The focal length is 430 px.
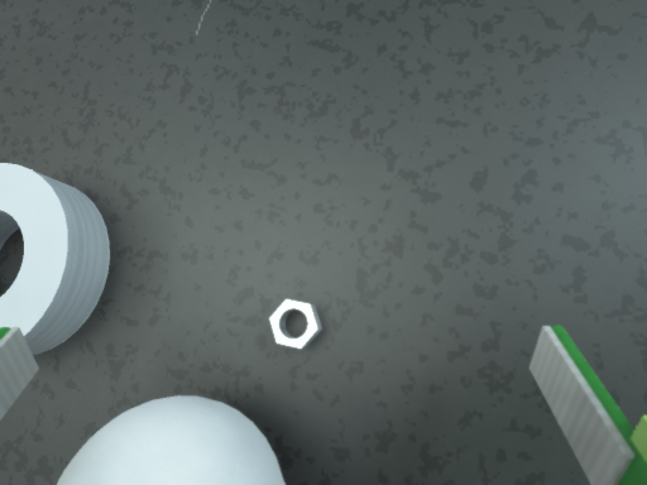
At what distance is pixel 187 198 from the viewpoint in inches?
5.84

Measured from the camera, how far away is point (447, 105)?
13.6cm

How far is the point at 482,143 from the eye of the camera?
0.432 feet

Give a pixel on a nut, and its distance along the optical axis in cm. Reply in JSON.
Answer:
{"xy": [282, 318], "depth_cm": 12.9}

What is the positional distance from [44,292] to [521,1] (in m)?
0.17

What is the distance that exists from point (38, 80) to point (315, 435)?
17.0cm

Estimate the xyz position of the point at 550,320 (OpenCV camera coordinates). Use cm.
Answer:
(6.2, 2.1, 11.9)

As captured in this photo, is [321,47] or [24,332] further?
[321,47]

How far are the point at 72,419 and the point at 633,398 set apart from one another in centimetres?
16.5

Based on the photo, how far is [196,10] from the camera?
163 mm

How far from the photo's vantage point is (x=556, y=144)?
0.417 feet

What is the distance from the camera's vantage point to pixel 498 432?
116 millimetres

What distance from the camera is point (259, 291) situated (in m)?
0.14

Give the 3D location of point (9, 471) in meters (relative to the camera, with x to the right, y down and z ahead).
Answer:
(-0.103, 0.075, 0.142)

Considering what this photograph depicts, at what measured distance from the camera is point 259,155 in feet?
0.48

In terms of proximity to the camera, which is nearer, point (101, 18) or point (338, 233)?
point (338, 233)

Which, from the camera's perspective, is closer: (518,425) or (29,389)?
(518,425)

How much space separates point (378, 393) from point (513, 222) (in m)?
0.06
